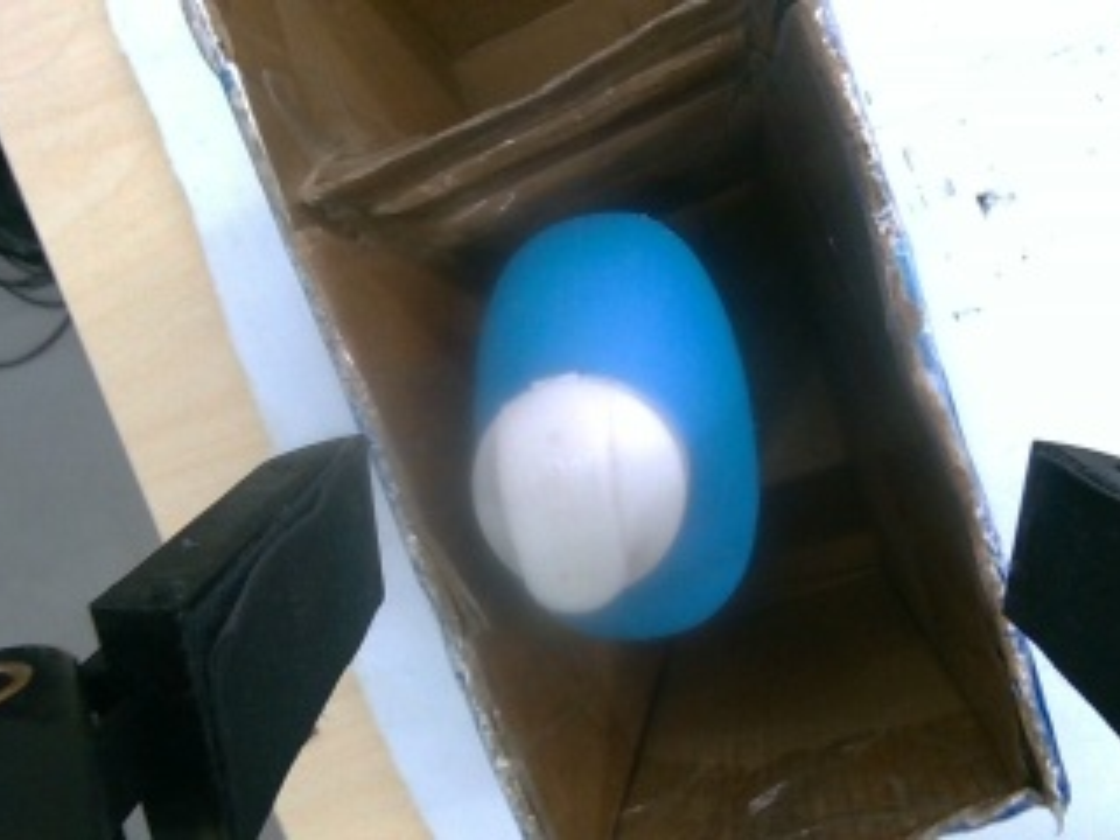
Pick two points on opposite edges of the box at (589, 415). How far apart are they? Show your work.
True span ≈ 10.1 cm
Endpoints: (386, 482), (918, 309)
Span in pixels = √((918 - 386)² + (482 - 309)²) = 559 px
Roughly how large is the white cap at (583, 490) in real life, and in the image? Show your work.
True span ≈ 3.2 cm
Endpoints: (509, 403), (649, 568)
Span in pixels = √((649 - 509)² + (568 - 403)²) = 216 px
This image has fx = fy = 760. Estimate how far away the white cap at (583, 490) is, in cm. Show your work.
Depth = focal length × true span / span in pixels = 760 × 3.2 / 216 = 11.3 cm
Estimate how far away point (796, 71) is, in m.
0.141
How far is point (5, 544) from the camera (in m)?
1.102
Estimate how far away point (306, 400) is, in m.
0.330
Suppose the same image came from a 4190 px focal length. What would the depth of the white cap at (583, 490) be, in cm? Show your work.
Depth = focal length × true span / span in pixels = 4190 × 3.2 / 216 = 62.1 cm
